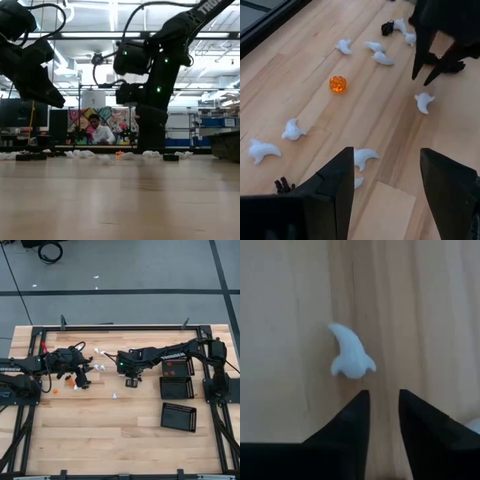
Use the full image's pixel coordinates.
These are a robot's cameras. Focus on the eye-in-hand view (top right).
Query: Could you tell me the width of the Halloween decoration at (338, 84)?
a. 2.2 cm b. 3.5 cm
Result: a. 2.2 cm
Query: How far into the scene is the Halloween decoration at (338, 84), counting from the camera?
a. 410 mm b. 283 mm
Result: b. 283 mm
